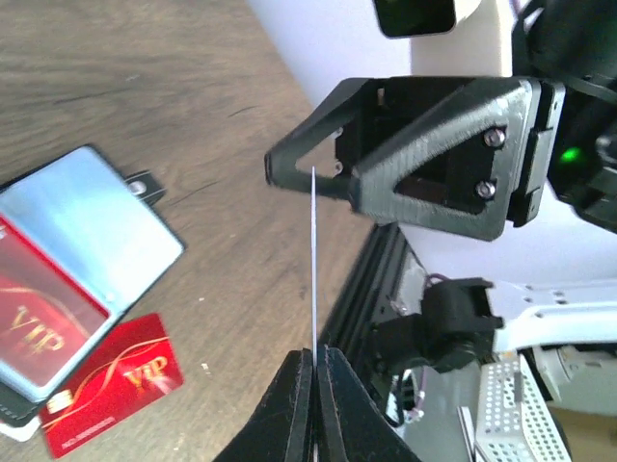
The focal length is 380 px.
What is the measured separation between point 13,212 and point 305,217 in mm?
313

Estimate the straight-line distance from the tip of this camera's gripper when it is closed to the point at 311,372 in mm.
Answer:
17

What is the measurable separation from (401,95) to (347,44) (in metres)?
0.510

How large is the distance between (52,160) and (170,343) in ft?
0.481

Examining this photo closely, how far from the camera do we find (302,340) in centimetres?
38.0

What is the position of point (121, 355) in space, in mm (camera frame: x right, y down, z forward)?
(-119, 76, 235)

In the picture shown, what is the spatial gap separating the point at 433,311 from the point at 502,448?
36.1cm

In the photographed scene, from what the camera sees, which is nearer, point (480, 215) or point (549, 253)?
point (480, 215)

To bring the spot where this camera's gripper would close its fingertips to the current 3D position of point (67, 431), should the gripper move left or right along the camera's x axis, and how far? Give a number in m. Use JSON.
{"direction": "left", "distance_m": 0.130}

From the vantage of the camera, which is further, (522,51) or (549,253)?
(549,253)

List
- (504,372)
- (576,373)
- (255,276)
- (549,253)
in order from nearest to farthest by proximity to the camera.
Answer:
(255,276) < (549,253) < (504,372) < (576,373)

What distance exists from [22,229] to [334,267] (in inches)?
13.45

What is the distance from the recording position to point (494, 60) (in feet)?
0.515

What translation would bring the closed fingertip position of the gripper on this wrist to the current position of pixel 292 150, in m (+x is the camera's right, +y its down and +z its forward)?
(-0.009, -0.070, 0.065)

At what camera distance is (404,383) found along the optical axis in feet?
1.631

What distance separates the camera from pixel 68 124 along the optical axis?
0.268 metres

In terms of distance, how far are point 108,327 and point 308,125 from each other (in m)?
0.171

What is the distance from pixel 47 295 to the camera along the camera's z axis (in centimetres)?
20.6

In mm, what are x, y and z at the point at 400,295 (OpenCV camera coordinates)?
(141, 99, 605)

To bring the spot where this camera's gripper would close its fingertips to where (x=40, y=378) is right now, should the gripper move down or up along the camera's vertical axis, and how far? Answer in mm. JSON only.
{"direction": "down", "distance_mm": 39}

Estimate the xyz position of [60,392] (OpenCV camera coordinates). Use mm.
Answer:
(-136, 85, 202)

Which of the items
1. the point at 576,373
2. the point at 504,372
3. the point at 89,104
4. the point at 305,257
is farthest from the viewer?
the point at 576,373

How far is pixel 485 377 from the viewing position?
0.733 m

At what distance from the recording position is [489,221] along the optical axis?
0.151m

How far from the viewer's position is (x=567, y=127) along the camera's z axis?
0.562 ft

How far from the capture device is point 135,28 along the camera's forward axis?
1.190 feet

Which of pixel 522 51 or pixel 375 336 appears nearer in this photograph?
pixel 522 51
